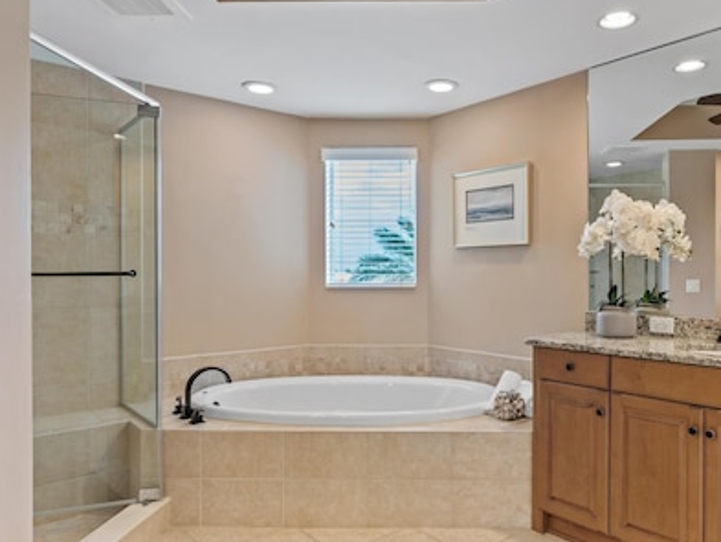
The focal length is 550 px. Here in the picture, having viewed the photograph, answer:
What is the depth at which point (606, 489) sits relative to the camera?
2.14 meters

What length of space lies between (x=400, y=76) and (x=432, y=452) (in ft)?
6.47

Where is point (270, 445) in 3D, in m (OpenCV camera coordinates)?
(-0.40, 0.81, 2.64)

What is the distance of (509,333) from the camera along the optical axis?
10.8 ft

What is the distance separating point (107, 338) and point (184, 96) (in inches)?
59.0

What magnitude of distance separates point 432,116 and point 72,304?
2401 millimetres

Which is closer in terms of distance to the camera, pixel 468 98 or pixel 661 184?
pixel 661 184

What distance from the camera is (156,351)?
2939mm

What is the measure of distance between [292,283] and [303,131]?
3.51 ft

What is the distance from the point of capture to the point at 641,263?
8.22 ft

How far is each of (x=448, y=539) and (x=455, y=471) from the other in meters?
0.29

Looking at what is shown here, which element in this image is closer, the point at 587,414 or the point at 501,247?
the point at 587,414

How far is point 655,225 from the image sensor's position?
2391mm

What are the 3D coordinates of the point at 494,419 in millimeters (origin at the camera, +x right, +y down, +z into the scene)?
(672, 738, 2645)

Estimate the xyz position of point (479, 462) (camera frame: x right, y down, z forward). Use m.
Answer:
(0.56, 0.89, 2.50)

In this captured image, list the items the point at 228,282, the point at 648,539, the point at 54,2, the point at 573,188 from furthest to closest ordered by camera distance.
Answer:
the point at 228,282, the point at 573,188, the point at 54,2, the point at 648,539

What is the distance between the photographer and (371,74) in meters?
3.00

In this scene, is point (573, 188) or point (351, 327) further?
point (351, 327)

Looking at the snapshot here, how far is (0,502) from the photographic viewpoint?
5.89ft

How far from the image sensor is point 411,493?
254 cm

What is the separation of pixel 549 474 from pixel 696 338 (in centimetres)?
92

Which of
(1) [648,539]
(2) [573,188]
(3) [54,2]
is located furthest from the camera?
(2) [573,188]

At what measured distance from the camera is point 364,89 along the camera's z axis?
325 centimetres
